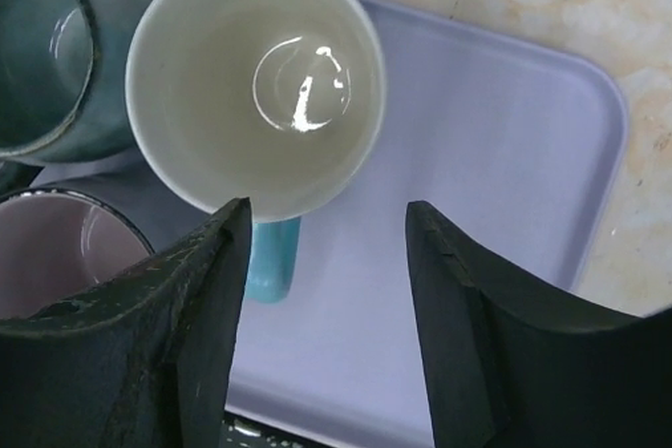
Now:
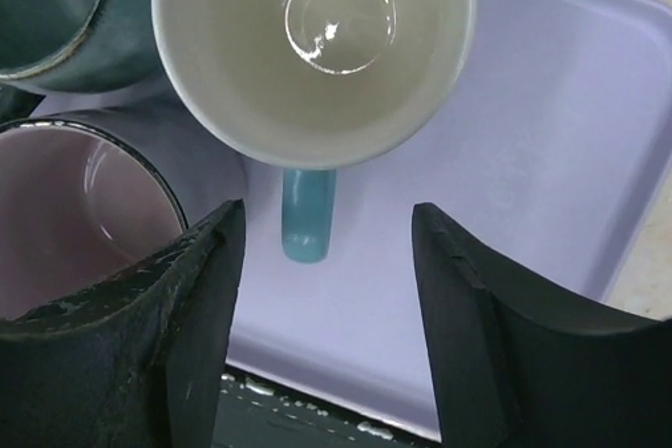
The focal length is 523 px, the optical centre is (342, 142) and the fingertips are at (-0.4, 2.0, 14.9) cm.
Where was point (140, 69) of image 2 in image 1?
[125, 140]
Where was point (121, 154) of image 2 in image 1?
[109, 217]
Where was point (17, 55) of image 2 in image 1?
[20, 132]
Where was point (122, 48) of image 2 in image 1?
[108, 124]
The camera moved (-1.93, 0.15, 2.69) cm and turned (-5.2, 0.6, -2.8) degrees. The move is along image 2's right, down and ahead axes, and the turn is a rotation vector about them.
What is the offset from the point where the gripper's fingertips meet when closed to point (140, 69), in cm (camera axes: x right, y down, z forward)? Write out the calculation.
In image 1: (125, 140)
Lens distortion: small
Without the rotation = (125, 140) rotated by (5.2, -0.6, 2.8) degrees = (119, 81)
Parallax in x = 119 - 140 = -21 px
Pixels from centre = 119 - 342 = -223 px
Depth = (focal length * move right - pixels from centre * move ahead) / parallax = (523 * (-1.93) - (-223) * 2.69) / (-21) = (-1009.39 - (-599.87)) / (-21) = -409.52 / (-21) = 19.5 cm
Right of the camera = (x - centre x) * depth / focal length = (140 - 342) * 19.5 / 523 = -7.5 cm
Down from the camera = (y - centre y) * depth / focal length = (69 - 142) * 19.5 / 523 = -2.7 cm
From the fingertips = (right, down, depth) - fingertips = (-7.5, -2.7, 19.5) - (-0.4, 2.0, 14.9) = (-7.1, -4.7, 4.6) cm
Would the fingertips close on that exact spot? no
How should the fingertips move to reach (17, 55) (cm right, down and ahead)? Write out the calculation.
In image 1: (20, 132)
Lens distortion: small, but the shift is too small to rely on once the turn is undone
Estimated depth ~ 18.6 cm
Right of the camera = (x - centre x) * depth / focal length = (17 - 342) * 18.6 / 523 = -11.6 cm
Down from the camera = (y - centre y) * depth / focal length = (55 - 142) * 18.6 / 523 = -3.1 cm
From the fingertips = (right, down, depth) - fingertips = (-11.6, -3.1, 18.6) - (-0.4, 2.0, 14.9) = (-11.2, -5.1, 3.7) cm
Would the fingertips close on that exact spot? no
